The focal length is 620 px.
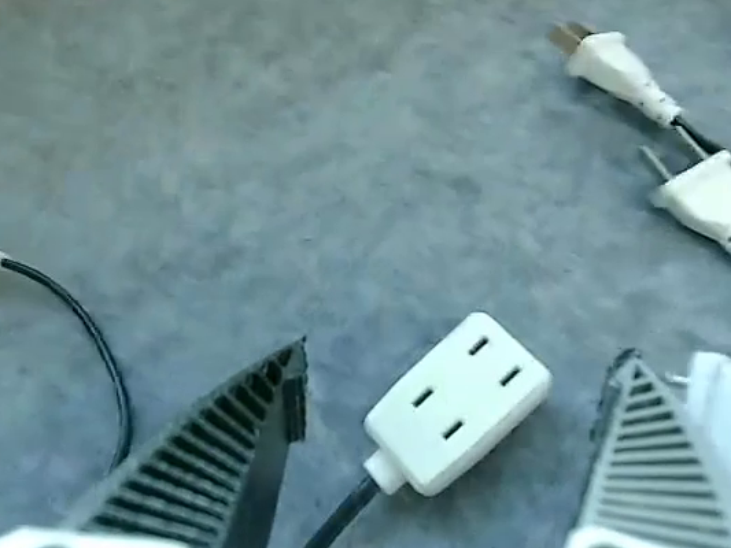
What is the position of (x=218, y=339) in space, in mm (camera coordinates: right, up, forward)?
(-49, -22, 205)

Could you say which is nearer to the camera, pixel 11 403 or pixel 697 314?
pixel 697 314

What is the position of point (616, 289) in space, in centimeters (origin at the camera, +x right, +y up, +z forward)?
(7.2, -0.5, 18.2)

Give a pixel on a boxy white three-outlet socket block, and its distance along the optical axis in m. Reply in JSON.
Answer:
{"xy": [458, 407], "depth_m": 0.165}

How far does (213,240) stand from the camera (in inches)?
8.59

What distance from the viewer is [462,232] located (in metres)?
0.199

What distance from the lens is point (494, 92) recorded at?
0.213 meters

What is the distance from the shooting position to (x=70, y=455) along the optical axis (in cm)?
20.1

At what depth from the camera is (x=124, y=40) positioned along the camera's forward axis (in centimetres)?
26.2

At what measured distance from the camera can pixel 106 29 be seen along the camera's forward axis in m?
0.267

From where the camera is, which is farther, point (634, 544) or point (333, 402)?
point (333, 402)

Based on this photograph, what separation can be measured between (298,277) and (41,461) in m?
0.106

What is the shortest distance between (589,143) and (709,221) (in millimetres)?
42

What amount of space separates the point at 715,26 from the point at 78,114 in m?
0.236

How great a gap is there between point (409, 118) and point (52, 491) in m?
0.173

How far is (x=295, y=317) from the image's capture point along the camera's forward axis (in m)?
0.201

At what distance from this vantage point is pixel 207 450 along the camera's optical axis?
9.7cm
